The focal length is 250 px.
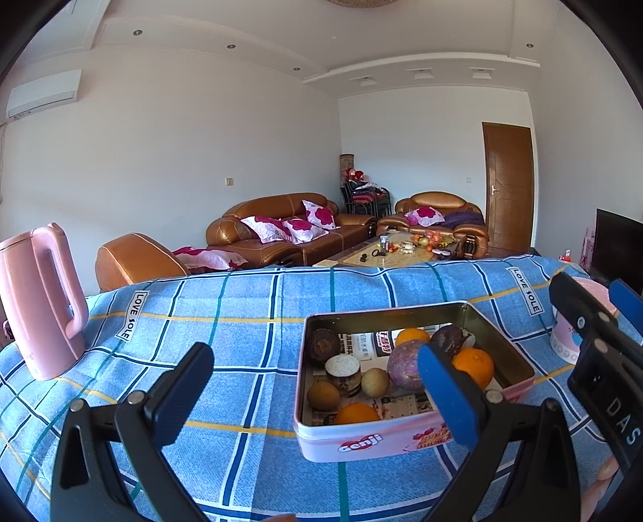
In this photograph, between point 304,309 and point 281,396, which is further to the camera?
point 304,309

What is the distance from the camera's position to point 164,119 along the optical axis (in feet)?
5.635

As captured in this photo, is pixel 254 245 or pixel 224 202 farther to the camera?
pixel 224 202

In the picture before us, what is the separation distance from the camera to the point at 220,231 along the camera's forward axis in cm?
229.6

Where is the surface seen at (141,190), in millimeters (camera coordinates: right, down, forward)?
(-1573, -771, 1741)

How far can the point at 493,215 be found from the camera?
10.381 feet

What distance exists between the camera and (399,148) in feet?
12.092

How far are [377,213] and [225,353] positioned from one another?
148.74 inches

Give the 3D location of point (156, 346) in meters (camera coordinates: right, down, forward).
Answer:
(-0.216, 0.099, 0.278)

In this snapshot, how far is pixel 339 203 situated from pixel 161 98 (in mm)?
3276

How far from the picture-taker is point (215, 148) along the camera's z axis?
7.508ft

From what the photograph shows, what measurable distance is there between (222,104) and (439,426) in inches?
123.50

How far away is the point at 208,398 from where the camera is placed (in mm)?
207

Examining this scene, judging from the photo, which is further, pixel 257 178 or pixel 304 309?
pixel 257 178

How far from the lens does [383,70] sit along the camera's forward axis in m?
2.651

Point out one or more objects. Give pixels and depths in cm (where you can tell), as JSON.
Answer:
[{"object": "purple fruit", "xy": [404, 363], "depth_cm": 18.9}, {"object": "pink kettle", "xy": [40, 301]}, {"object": "tin", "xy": [406, 440], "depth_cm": 13.1}, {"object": "blue checked cloth", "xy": [241, 321], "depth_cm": 31.1}]

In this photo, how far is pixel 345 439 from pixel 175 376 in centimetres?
11.1

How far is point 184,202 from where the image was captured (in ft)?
7.020
